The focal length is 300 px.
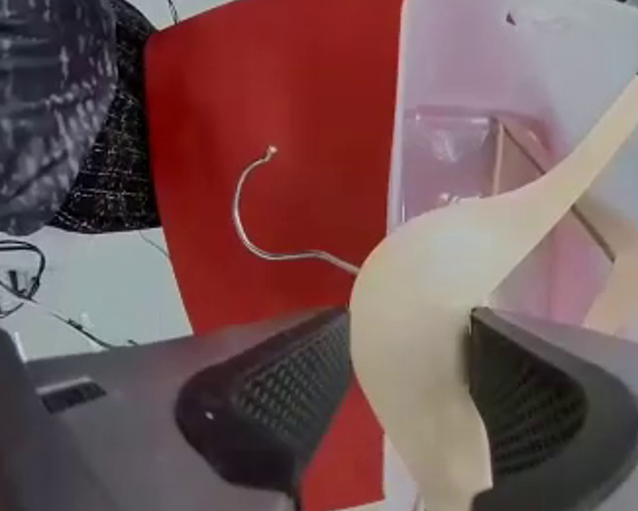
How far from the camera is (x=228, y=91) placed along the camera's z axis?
0.40m

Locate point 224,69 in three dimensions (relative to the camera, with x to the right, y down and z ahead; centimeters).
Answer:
(-15.5, -25.8, 39.4)

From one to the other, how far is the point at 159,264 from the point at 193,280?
1.20m

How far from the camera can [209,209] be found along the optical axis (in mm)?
421

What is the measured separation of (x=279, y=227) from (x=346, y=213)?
8.8 cm

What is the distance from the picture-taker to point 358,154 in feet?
1.20

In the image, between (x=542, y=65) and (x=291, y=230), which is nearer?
(x=542, y=65)

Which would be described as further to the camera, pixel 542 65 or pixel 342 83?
pixel 342 83

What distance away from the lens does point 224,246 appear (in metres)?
0.42

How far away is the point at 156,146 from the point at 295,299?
0.30 metres

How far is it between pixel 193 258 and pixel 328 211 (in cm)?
20.3

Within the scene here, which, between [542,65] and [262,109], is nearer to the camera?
[542,65]

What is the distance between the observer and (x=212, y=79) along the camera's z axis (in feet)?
1.31

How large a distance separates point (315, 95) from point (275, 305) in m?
0.28

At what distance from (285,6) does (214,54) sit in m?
0.13

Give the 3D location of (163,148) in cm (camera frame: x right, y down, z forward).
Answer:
(-23.8, -14.3, 42.8)

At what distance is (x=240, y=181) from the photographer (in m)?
0.40

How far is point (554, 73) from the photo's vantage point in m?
0.22

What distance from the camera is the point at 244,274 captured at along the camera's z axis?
1.374ft

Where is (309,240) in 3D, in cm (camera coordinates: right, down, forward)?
(-1.3, -1.8, 39.3)

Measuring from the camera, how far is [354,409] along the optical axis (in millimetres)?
405
